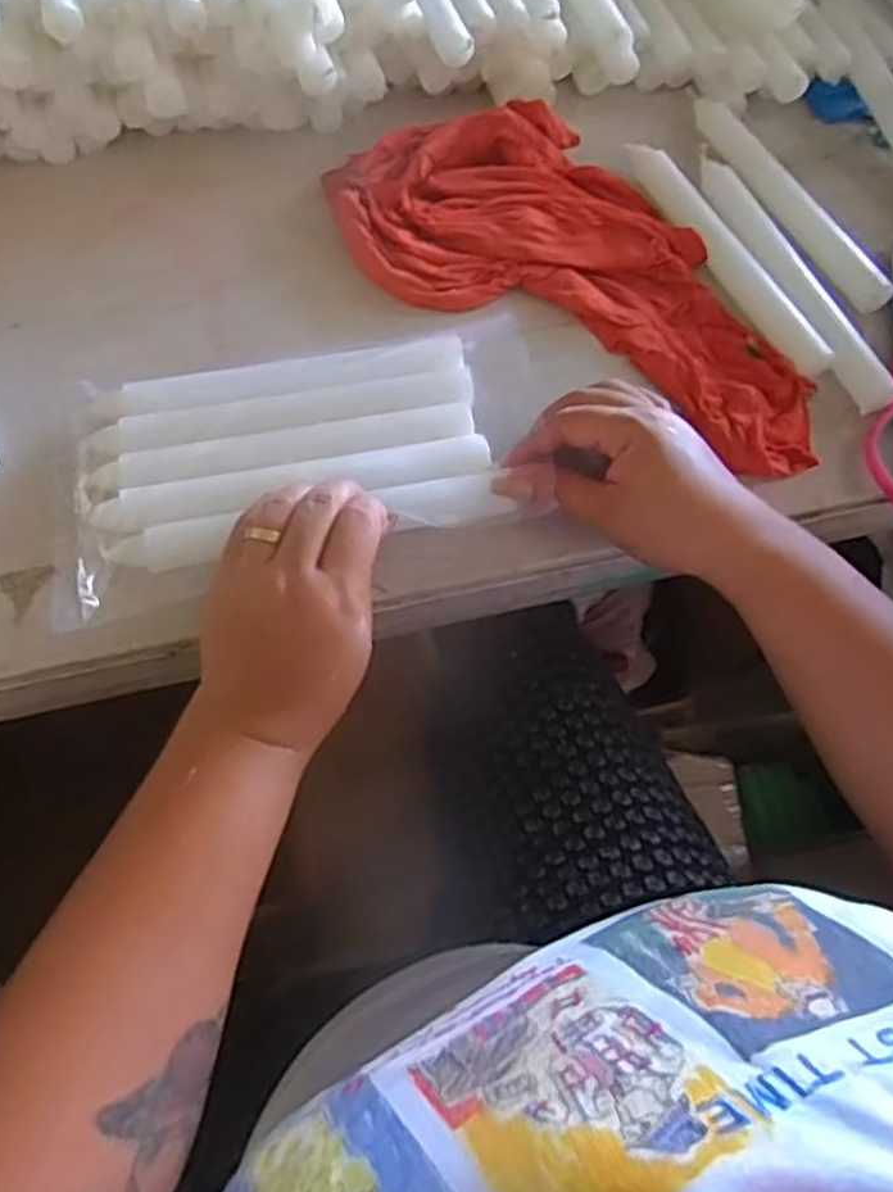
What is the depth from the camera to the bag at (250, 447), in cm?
42.0
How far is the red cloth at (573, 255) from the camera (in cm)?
49.3
